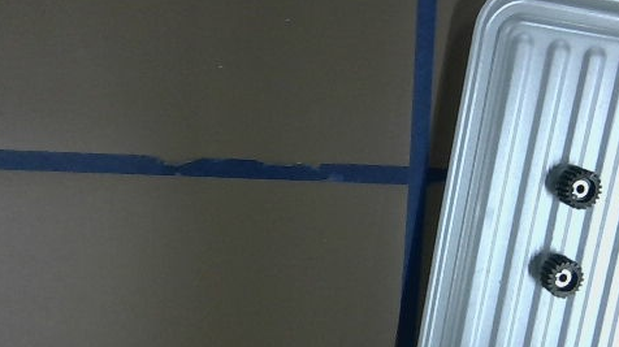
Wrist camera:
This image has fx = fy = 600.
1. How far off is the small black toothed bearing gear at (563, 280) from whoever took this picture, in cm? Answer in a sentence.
In camera coordinates, the small black toothed bearing gear at (563, 280) has a depth of 33.0 cm.
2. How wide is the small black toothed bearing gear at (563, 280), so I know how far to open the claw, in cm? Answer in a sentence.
To grasp the small black toothed bearing gear at (563, 280), the gripper must open about 2.3 cm.
